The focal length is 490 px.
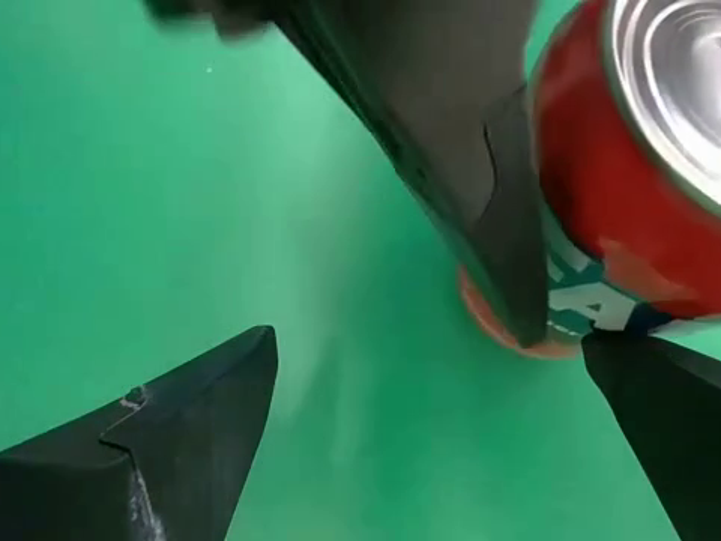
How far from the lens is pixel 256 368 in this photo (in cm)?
9.5

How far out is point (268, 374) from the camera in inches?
4.02

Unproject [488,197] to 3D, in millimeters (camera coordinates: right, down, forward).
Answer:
(21, -12, 80)

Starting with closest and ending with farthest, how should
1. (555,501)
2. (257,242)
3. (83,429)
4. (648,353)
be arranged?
(83,429) → (648,353) → (555,501) → (257,242)

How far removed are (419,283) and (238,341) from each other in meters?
0.094

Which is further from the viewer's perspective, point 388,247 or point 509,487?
point 388,247

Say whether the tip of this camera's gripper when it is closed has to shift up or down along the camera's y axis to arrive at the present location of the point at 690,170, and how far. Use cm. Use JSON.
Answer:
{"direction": "up", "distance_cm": 3.1}

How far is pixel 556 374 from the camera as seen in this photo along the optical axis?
6.68 inches

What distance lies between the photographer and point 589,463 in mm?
161

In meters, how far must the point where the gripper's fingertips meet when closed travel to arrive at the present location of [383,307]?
0.070

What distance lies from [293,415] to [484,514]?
71 mm

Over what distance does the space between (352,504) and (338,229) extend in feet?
0.312

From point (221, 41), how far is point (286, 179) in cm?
7.1

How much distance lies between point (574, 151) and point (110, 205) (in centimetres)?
17.0

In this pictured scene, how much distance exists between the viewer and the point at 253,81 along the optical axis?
205mm

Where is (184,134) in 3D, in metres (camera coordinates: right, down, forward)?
(-0.068, -0.053, 0.197)

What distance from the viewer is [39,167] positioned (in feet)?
0.635

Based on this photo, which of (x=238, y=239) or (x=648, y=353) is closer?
(x=648, y=353)

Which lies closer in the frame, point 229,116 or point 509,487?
point 509,487

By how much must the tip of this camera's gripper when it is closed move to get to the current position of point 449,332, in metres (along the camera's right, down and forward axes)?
(0.012, 0.004, 0.066)

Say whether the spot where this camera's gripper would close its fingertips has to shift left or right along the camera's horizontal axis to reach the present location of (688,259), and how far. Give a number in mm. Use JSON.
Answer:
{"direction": "right", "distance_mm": 27}

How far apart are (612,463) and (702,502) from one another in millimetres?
93

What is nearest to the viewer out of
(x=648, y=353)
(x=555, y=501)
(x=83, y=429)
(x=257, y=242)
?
(x=83, y=429)

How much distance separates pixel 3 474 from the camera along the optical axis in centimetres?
4.5

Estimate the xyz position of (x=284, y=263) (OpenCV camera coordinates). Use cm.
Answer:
(-2.7, -0.2, 18.2)

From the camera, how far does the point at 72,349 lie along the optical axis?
0.173 metres

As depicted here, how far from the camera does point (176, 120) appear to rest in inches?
7.84
